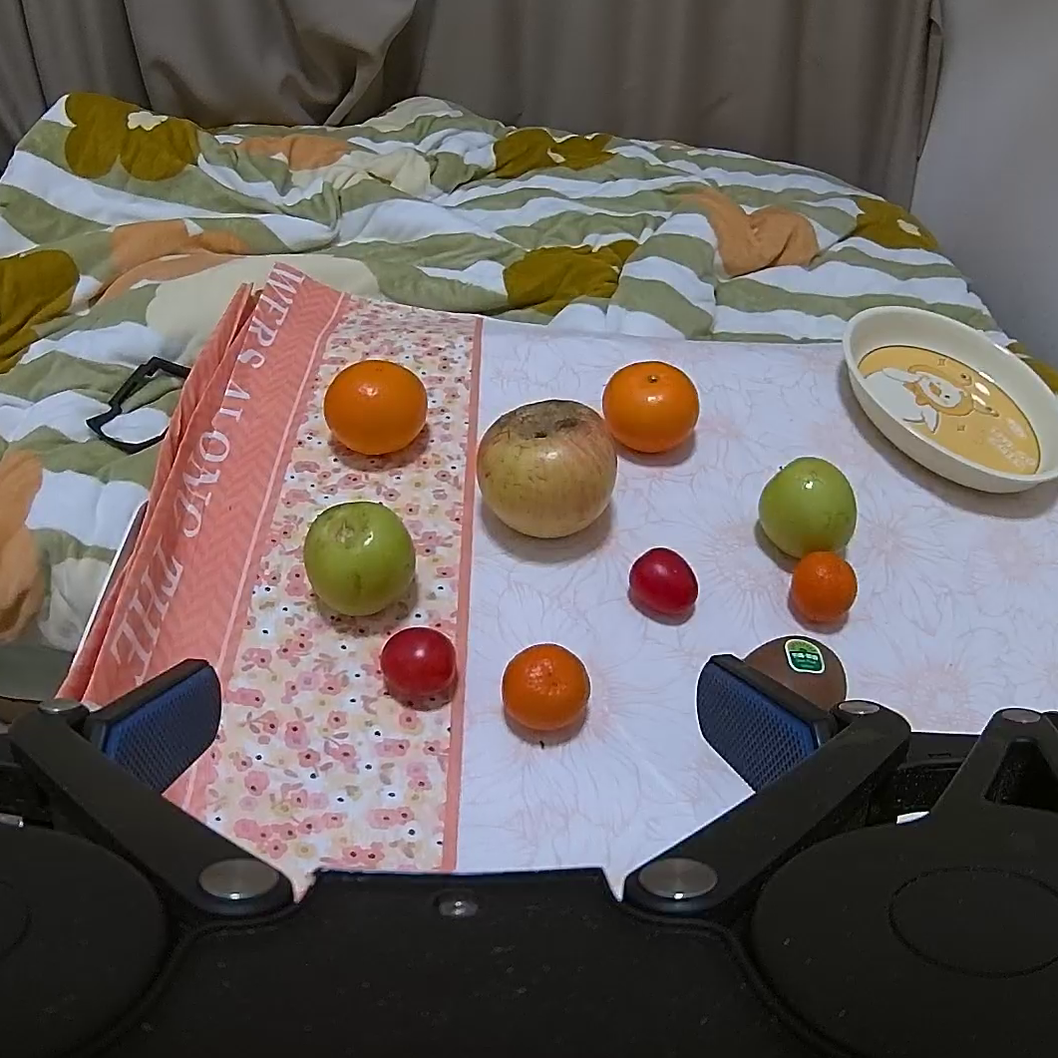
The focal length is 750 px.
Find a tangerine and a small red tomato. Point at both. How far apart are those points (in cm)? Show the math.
Tangerine: at (372, 401), depth ≈ 41.4 cm
Small red tomato: at (660, 576), depth ≈ 34.9 cm
Offset across the image ≈ 17.2 cm
Depth offset = 41.4 - 34.9 = 6.5 cm
Total distance = √(offset across the image² + depth offset²) = √(17.2² + 6.5²) = 18.4 cm
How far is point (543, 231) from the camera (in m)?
1.021
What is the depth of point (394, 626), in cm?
35.6
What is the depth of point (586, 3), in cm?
125.5
